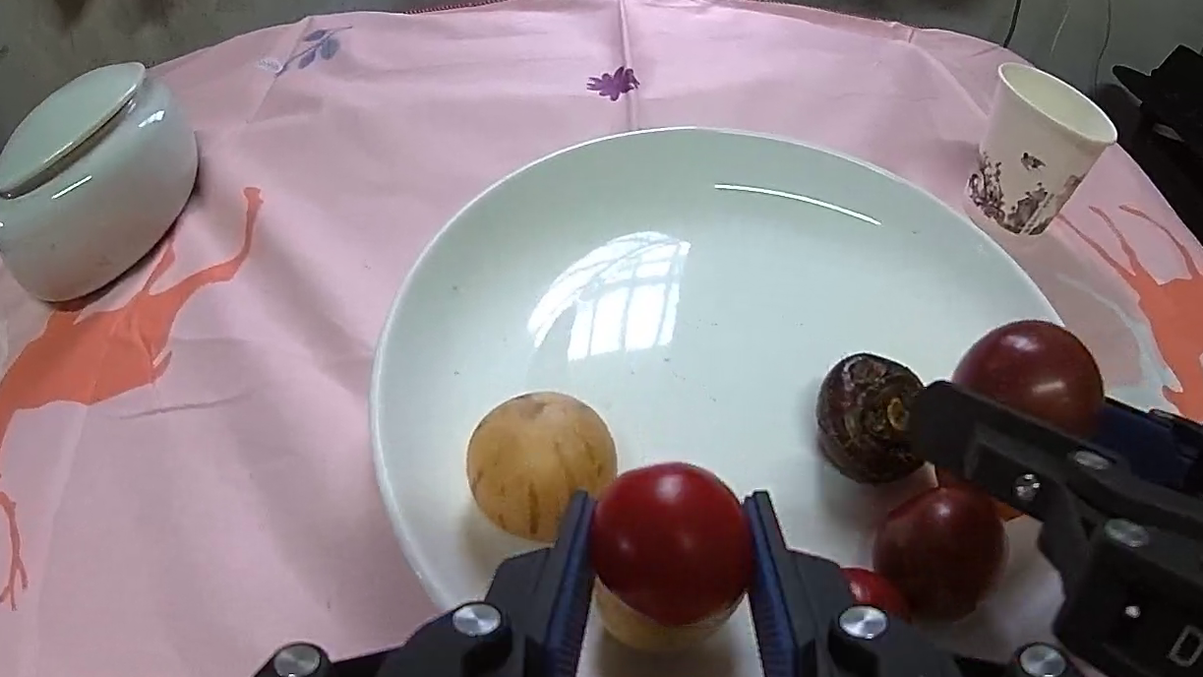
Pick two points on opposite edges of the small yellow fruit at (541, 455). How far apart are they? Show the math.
Physical size ≈ 4.0 cm
Opposite edges: (485, 513), (589, 407)
Apparent size = √((589 - 485)² + (513 - 407)²) = 148 px
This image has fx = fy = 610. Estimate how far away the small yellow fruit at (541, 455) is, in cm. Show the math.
Distance from the camera = focal length × physical size / apparent size = 610 × 4.0 / 148 = 16.5 cm
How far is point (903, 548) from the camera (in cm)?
14.8
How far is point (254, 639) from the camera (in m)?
0.14
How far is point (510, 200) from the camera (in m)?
0.23
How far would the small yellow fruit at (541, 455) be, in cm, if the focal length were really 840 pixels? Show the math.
Distance from the camera = focal length × physical size / apparent size = 840 × 4.0 / 148 = 22.7 cm
